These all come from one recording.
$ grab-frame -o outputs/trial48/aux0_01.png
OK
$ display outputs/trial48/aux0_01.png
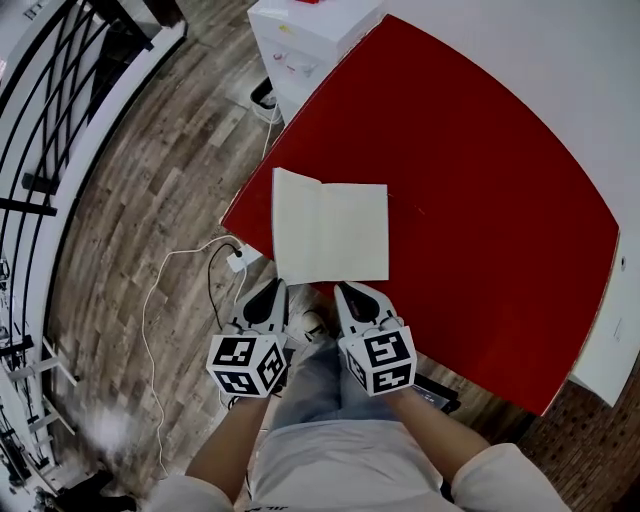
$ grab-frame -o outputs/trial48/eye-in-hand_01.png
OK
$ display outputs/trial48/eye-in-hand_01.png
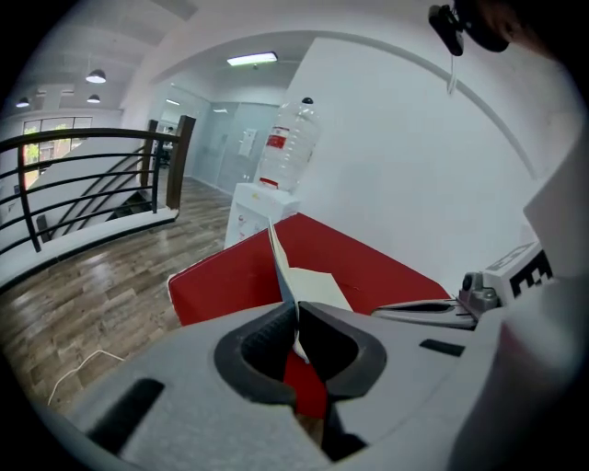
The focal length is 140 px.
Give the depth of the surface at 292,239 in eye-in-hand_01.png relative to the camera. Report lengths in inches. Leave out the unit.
20.1

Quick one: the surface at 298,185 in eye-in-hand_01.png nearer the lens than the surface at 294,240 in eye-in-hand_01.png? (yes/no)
no

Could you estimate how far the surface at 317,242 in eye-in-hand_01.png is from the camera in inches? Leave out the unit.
22.7

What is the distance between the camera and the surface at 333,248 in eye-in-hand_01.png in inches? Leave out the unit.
22.7

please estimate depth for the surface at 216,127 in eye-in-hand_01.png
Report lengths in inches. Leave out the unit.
119.4

